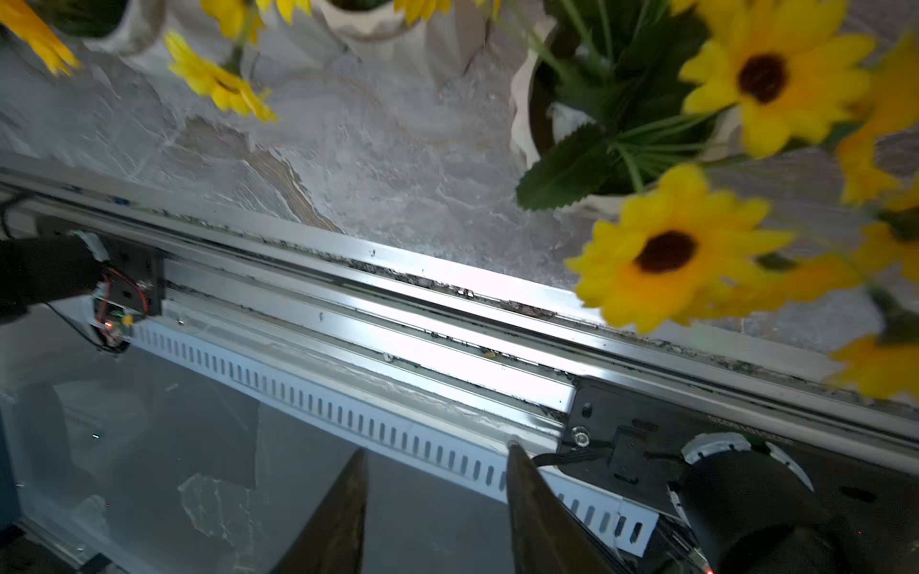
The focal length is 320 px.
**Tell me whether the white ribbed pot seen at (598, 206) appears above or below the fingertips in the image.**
The white ribbed pot seen at (598, 206) appears above the fingertips in the image.

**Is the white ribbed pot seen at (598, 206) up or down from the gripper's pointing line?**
Go up.

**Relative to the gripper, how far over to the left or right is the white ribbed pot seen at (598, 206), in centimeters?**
7.0 cm to the right, roughly.

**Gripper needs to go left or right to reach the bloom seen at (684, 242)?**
From what I can see, right.

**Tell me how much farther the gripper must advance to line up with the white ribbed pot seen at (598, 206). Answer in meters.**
Something like 0.082 m.

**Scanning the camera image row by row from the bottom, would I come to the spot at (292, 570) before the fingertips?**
Yes.

